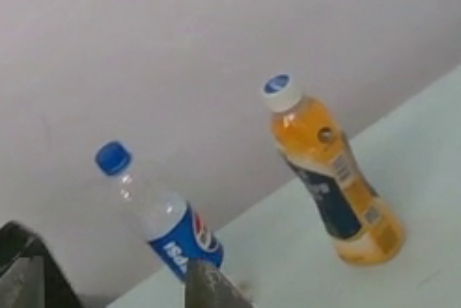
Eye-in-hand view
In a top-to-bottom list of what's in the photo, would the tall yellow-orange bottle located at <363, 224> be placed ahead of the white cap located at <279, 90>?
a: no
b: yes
a
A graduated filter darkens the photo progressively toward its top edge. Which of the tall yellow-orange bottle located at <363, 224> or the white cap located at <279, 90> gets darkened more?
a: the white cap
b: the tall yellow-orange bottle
a
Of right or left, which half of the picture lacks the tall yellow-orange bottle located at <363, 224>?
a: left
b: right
a
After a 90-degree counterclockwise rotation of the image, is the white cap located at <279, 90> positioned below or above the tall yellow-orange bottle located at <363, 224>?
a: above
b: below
b
